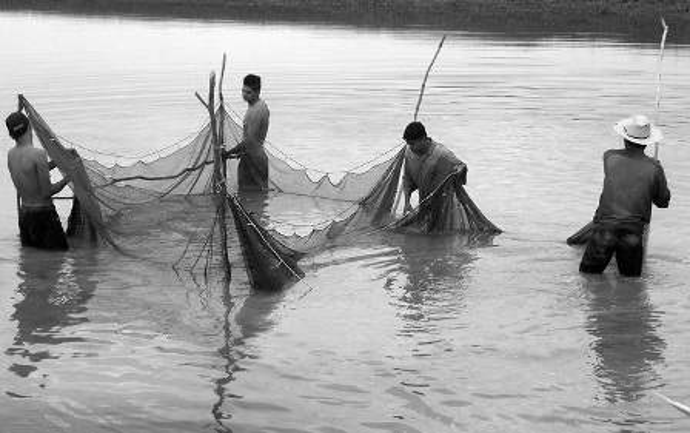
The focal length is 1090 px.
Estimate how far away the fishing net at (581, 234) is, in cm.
1025.8
